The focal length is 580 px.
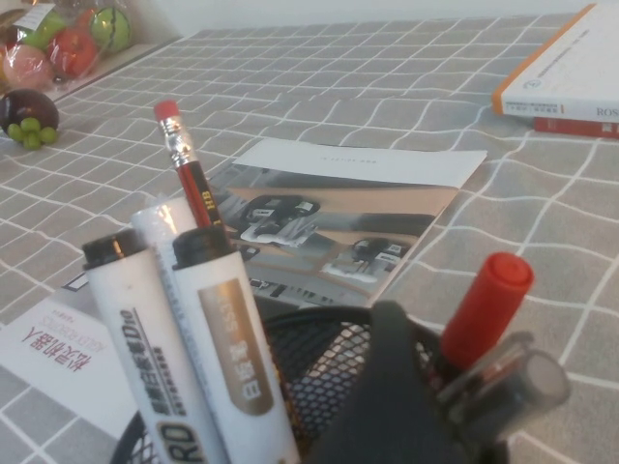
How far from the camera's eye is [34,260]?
0.448m

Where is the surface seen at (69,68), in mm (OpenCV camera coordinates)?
(-377, -276, 957)

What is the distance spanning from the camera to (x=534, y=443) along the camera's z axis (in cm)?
22.2

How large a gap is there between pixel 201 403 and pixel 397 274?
0.678 feet

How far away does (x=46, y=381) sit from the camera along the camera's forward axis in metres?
0.322

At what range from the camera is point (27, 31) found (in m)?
0.970

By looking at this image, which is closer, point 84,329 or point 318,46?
point 84,329

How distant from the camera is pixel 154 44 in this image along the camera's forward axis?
1.043 m

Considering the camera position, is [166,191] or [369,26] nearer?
[166,191]

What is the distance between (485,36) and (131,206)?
0.407 metres

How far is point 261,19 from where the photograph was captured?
2.947 ft

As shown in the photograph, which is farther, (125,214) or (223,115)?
(223,115)

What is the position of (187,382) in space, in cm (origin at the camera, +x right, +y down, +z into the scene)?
(-2.5, 3.2, 13.1)

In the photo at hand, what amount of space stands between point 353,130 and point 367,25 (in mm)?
320

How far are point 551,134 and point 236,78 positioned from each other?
41.3 centimetres

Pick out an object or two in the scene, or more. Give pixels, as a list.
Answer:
- red-capped pen (488,301)
- clear-capped pen (513,382)

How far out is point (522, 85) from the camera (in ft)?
1.378

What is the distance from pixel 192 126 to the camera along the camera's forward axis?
609 millimetres
